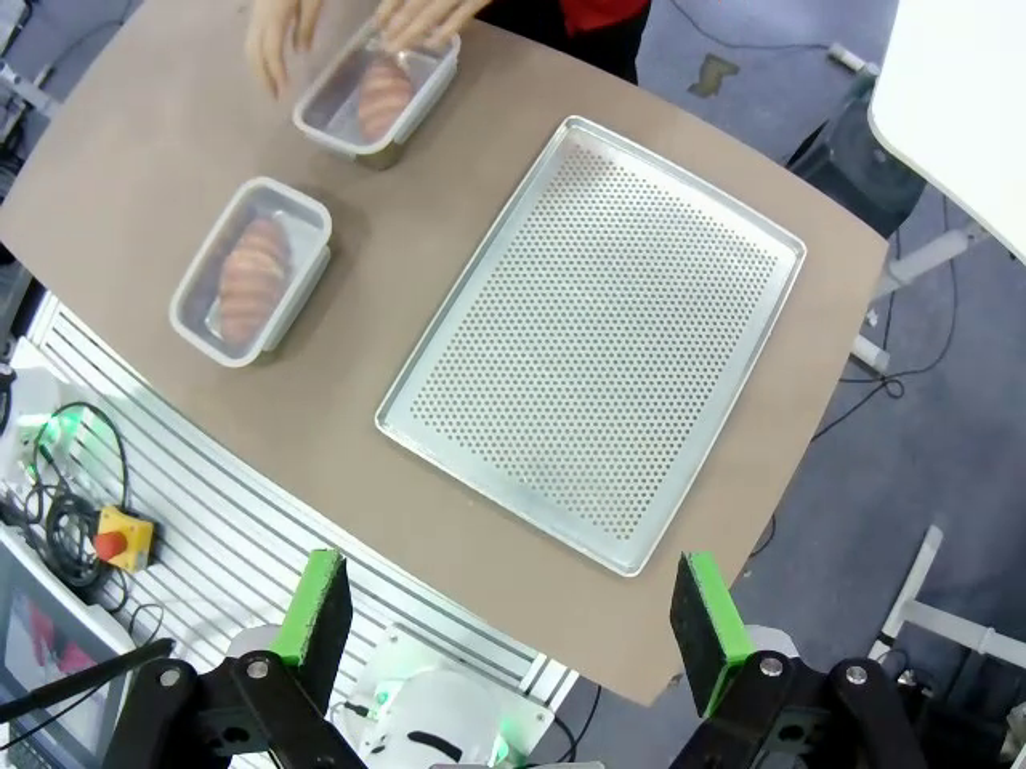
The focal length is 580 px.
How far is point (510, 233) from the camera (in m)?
0.597
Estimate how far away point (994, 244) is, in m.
1.433
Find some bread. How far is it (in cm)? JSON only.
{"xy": [387, 88], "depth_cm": 62.0}
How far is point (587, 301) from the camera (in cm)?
58.6
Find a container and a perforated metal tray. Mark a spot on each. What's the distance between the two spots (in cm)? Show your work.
Container: pixel (262, 199), depth ≈ 57.8 cm
Perforated metal tray: pixel (571, 383), depth ≈ 57.8 cm
Gap across the image ≈ 39.6 cm
Depth gap = 57.8 - 57.8 = 0.0 cm
Distance = √(gap across the image² + depth gap²) = √(39.6² + 0.0²) = 39.6 cm
